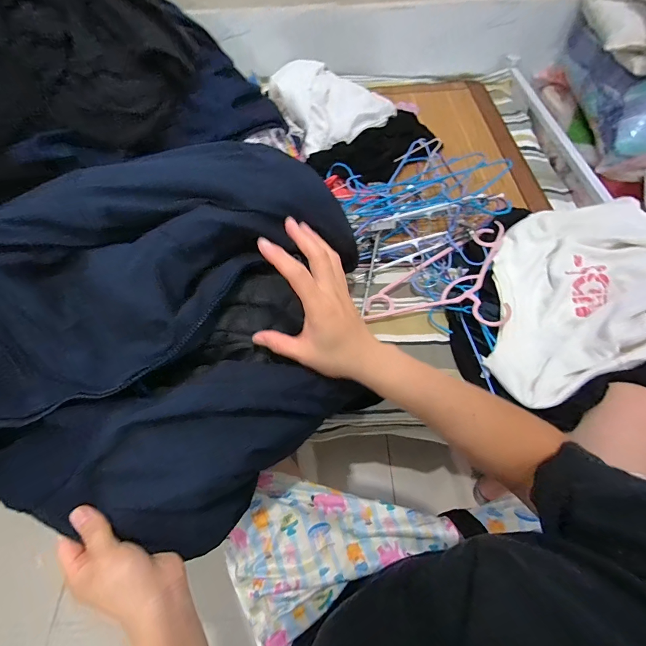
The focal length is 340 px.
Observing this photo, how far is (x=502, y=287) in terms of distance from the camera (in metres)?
0.708

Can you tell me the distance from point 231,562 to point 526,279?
731mm

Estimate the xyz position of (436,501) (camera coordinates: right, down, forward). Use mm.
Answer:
(296, 464, 896)

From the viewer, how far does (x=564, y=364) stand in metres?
0.598

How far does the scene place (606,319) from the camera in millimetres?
595

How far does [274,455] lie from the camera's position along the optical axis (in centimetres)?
35.6

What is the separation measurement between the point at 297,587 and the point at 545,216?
2.879 ft

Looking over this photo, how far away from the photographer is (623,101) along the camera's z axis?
1074 millimetres

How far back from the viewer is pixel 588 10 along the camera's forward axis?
116.8 cm

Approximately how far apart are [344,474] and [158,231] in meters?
0.808

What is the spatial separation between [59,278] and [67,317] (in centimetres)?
4.0

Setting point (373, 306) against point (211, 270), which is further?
point (373, 306)

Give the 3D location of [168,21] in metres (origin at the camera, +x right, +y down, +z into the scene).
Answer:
(-0.235, -0.457, 0.522)

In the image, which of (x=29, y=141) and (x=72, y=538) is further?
(x=29, y=141)

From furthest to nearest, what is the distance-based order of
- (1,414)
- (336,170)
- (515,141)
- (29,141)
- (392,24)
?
1. (392,24)
2. (515,141)
3. (336,170)
4. (29,141)
5. (1,414)

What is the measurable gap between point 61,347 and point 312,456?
72.7cm

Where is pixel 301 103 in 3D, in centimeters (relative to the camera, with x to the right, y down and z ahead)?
(-5.7, -57.0, 89.2)

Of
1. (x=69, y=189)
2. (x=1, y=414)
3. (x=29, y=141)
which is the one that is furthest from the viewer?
(x=29, y=141)

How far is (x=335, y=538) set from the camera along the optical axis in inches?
19.11

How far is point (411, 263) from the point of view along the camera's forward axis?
29.62 inches

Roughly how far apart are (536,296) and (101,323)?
2.392 feet

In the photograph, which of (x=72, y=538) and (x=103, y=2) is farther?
(x=103, y=2)

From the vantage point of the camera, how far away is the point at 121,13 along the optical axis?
0.485 meters
